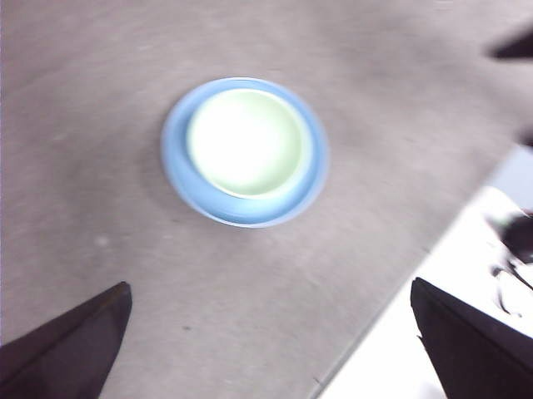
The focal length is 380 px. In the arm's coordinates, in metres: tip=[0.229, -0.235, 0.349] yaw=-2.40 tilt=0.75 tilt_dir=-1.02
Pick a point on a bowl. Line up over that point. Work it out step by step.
Bowl: pixel (248, 141)
Where the gripper would land: (224, 332)
Offset right in the picture: about 0.021 m
Offset up in the picture: about 0.237 m
Picture right, in the arm's axes = (cos(yaw), sin(yaw)) = (cos(-2.40), sin(-2.40)) = (-0.737, -0.675)
Picture up, in the arm's axes = (-sin(yaw), cos(yaw)) = (0.675, -0.737)
Move = offset right * picture right + offset up * picture up = 0.021 * (-0.737, -0.675) + 0.237 * (0.675, -0.737) = (0.144, -0.189) m
Goal = tip + move = (0.229, -0.235) + (0.144, -0.189) = (0.373, -0.424) m
Distance to move = sqrt(0.144^2 + (-0.189)^2) = 0.238 m
Lined up already (within 0.02 m)? 0.238 >= 0.02, so no
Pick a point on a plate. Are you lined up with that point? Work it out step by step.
Plate: pixel (176, 170)
Where the gripper would land: (224, 332)
Offset right in the picture: about -0.065 m
Offset up in the picture: about 0.183 m
Picture right, in the arm's axes = (cos(yaw), sin(yaw)) = (cos(-2.40), sin(-2.40)) = (-0.737, -0.675)
Picture up, in the arm's axes = (-sin(yaw), cos(yaw)) = (0.675, -0.737)
Move = offset right * picture right + offset up * picture up = -0.065 * (-0.737, -0.675) + 0.183 * (0.675, -0.737) = (0.171, -0.091) m
Goal = tip + move = (0.229, -0.235) + (0.171, -0.091) = (0.400, -0.326) m
Distance to move = sqrt(0.171^2 + (-0.091)^2) = 0.194 m
Lined up (within 0.02 m)? 0.194 >= 0.02, so no
